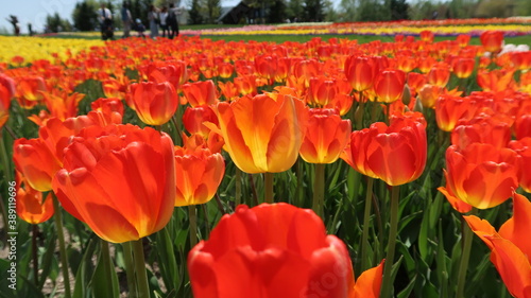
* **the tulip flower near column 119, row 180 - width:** 71 millimetres.
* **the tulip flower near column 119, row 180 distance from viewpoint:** 395 millimetres.
